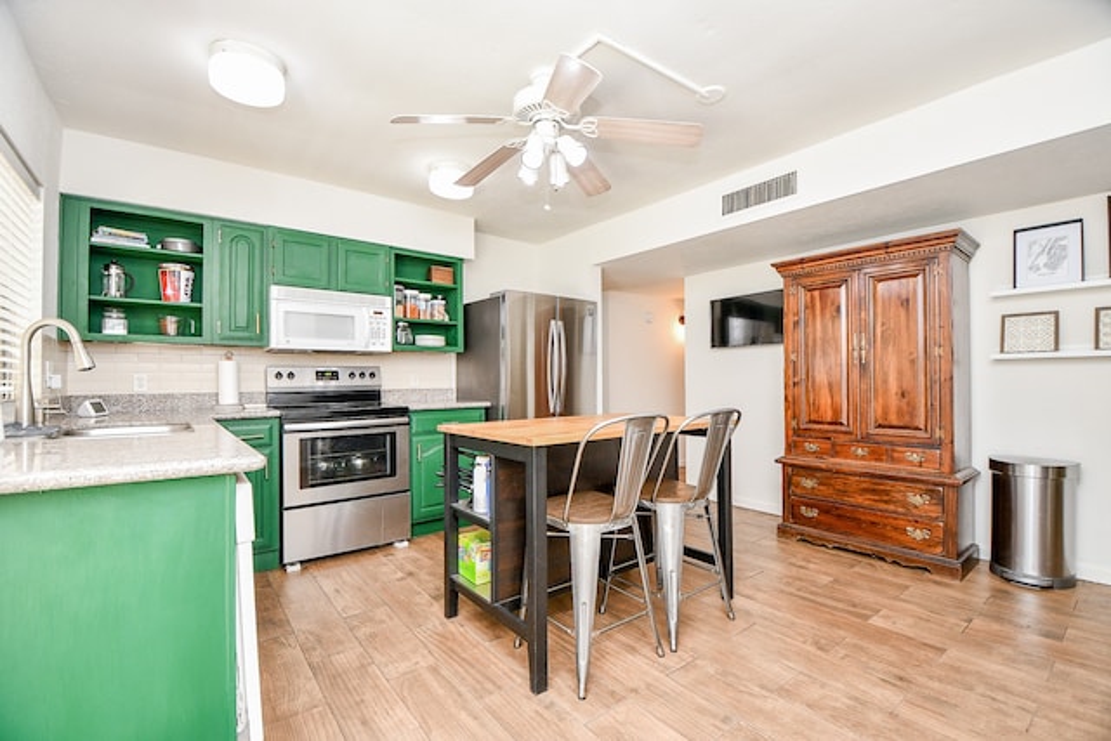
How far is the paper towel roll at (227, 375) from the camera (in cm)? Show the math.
Opposite edges: (227, 350), (229, 406)
Real span ≈ 37.1 cm
Span in the image = √((229 - 227)² + (406 - 350)²) = 56 px
Focal length ≈ 500 px
Distance = focal length × real span / span in the image = 500 × 37.1 / 56 = 331.2 cm
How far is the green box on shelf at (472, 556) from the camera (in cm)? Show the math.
Opposite edges: (474, 526), (473, 585)
Real span ≈ 27.8 cm
Span in the image = √((474 - 473)² + (585 - 526)²) = 59 px
Distance = focal length × real span / span in the image = 500 × 27.8 / 59 = 235.6 cm
